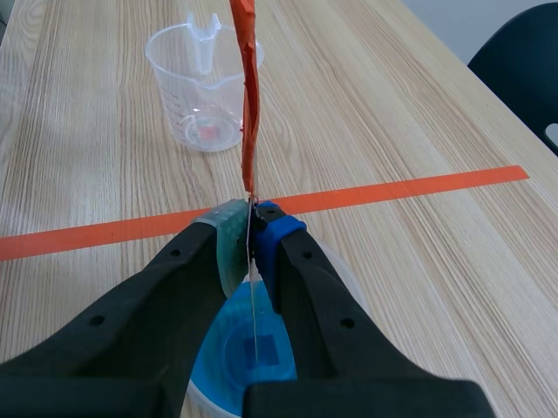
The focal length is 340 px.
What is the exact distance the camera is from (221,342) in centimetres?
21.4

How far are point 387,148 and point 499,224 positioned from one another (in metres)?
0.129

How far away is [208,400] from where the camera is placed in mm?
190

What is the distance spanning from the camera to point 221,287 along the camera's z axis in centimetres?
10.6

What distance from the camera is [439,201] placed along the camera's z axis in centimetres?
32.6

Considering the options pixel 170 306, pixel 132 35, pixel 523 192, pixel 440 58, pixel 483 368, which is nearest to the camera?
pixel 170 306

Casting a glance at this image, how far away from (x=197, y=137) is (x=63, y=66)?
7.96 inches

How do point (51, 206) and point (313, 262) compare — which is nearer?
point (313, 262)

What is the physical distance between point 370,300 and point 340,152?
0.156 metres

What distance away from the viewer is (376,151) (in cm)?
35.5

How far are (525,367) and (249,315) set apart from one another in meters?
0.202

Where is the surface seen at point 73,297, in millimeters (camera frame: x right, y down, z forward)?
(-144, 62, 231)

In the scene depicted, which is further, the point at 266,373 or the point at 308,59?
the point at 308,59

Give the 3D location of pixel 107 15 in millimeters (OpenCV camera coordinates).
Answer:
(-234, -254, 445)

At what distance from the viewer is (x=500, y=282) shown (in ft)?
0.924

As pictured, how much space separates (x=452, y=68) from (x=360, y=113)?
0.640ft

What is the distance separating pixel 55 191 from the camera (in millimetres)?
278

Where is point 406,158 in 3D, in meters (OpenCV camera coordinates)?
(0.128, -0.052, 0.356)

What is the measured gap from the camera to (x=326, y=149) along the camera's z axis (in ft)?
1.144

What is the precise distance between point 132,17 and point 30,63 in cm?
14.4

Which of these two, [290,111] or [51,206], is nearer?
[51,206]

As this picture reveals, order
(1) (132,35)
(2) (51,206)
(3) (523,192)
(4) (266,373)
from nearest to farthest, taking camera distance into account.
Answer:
1. (4) (266,373)
2. (2) (51,206)
3. (3) (523,192)
4. (1) (132,35)

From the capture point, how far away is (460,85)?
0.454 meters
